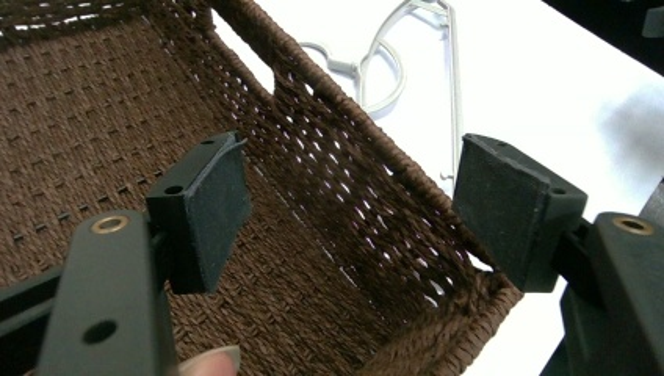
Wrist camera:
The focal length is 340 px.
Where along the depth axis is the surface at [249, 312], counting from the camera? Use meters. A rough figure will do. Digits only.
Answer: 0.21
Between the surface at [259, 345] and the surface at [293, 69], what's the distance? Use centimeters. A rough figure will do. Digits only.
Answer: 16
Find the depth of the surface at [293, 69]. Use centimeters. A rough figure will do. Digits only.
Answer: 17
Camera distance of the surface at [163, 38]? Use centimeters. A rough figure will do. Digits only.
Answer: 31
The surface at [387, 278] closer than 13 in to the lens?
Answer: Yes.
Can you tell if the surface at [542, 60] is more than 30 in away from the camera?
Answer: No.
